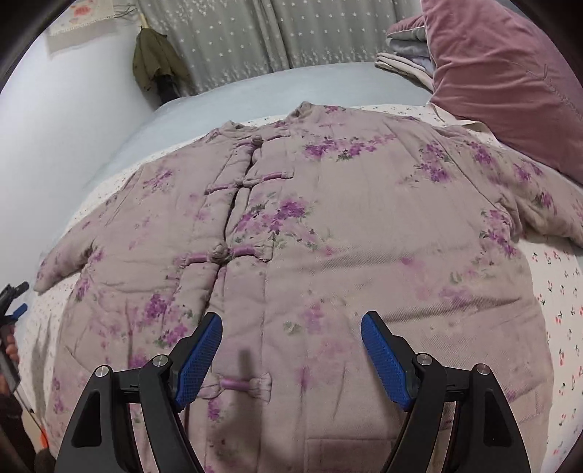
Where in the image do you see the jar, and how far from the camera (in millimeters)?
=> I can't tell, because I don't see any jar.
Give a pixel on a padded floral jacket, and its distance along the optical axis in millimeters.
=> (328,226), 183 millimetres
